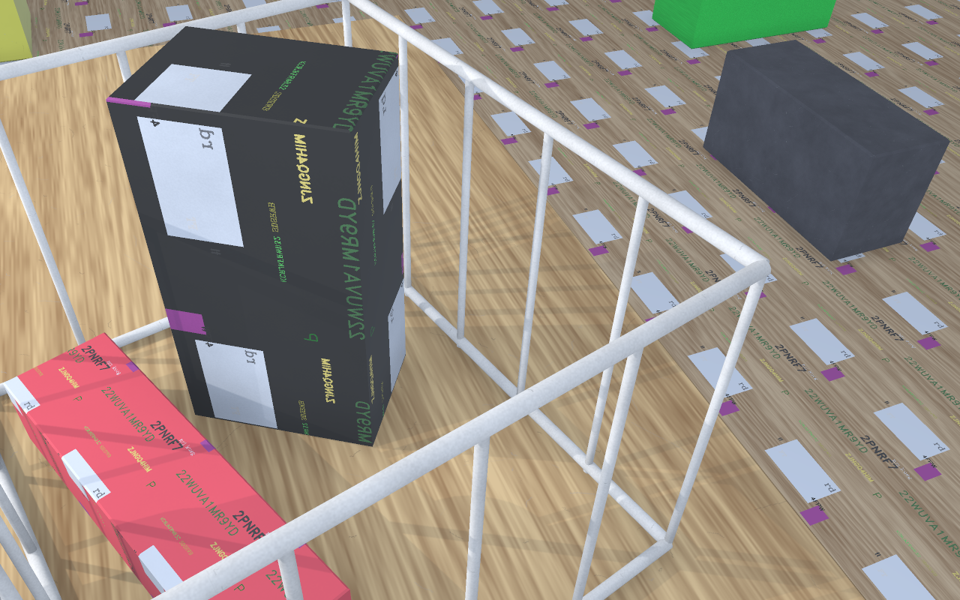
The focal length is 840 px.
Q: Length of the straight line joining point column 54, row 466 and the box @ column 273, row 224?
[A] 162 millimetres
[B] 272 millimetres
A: [A]
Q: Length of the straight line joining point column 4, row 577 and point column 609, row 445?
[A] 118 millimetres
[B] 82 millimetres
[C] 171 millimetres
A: [C]
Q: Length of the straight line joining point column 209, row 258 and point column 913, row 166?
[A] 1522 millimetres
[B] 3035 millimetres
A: [A]
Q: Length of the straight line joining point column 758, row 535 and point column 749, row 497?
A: 20 millimetres
